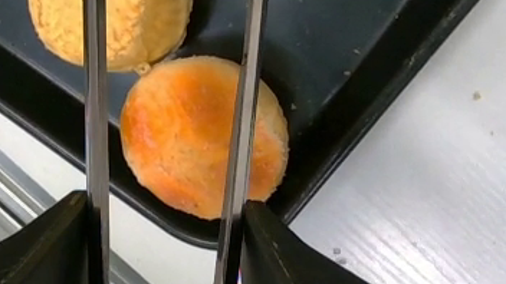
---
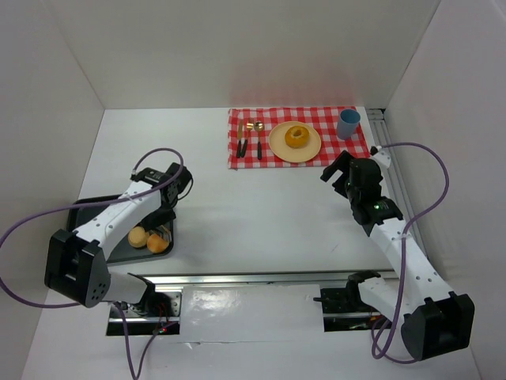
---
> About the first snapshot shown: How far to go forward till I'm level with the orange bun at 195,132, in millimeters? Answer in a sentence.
The forward distance from the fingertips along the gripper's axis to the orange bun at 195,132 is 53 mm.
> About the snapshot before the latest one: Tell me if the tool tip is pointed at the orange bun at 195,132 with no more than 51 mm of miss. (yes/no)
Yes
